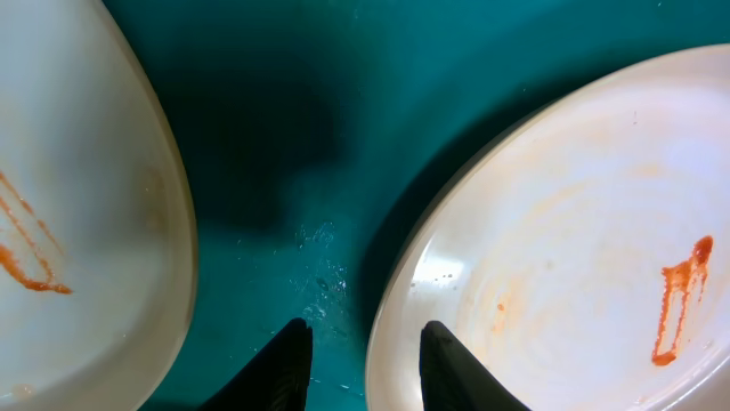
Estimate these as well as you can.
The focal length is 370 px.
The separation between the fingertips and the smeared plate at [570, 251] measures 3.2 inches.
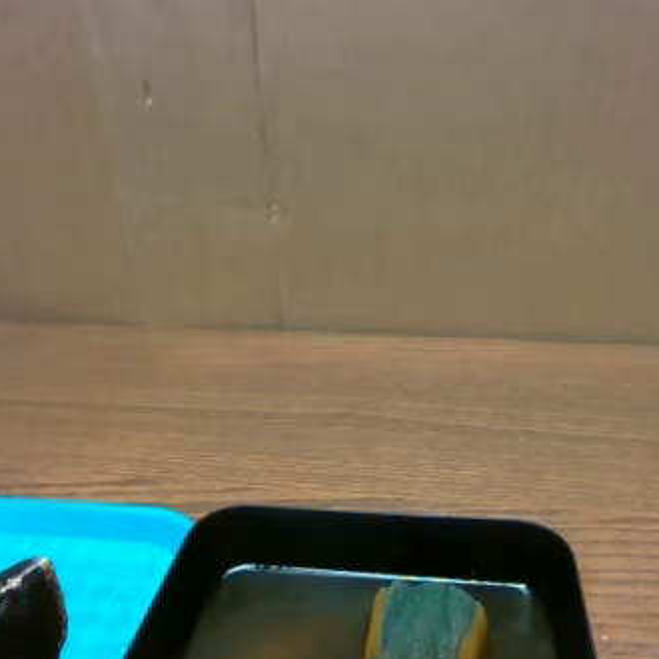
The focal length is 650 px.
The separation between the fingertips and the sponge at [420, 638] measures 7.8 inches.
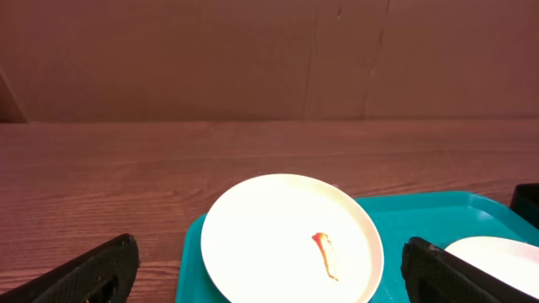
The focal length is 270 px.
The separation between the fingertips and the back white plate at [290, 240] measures 8.7 inches.
